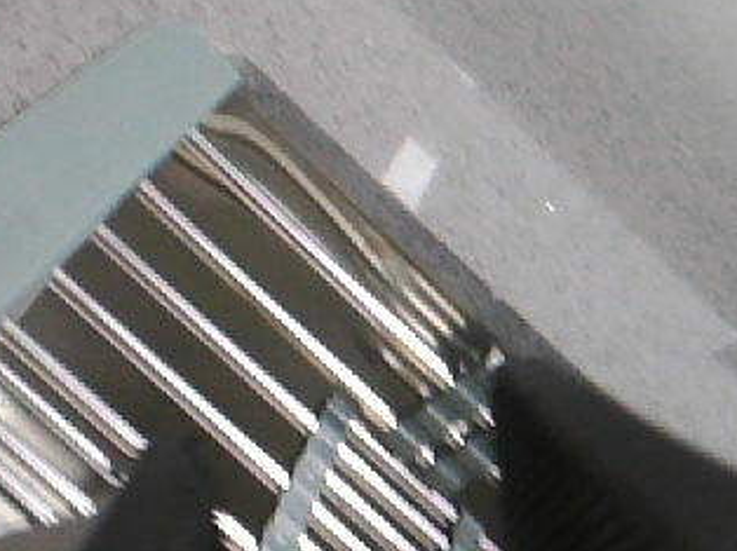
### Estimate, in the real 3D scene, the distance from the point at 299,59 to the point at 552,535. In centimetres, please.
~35.8 centimetres.

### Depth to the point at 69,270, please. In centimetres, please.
~29.1 centimetres.

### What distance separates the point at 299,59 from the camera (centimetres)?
~44.2 centimetres.

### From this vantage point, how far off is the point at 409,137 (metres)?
~0.471 metres.

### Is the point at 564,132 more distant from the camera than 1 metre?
No.

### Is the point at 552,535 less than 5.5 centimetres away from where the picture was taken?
No.

